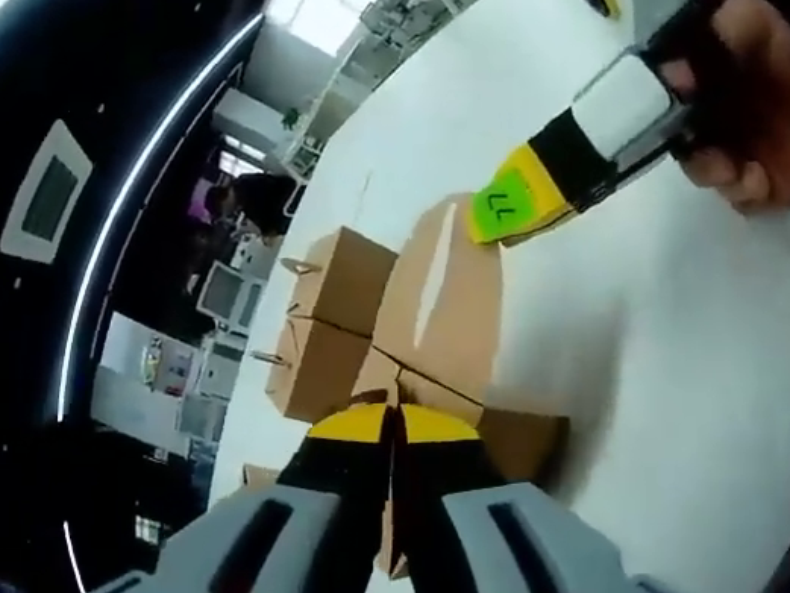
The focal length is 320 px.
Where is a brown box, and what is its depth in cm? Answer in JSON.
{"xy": [341, 272], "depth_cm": 30.5}
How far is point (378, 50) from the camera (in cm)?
388.1
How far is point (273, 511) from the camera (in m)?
0.050
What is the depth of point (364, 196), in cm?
55.1
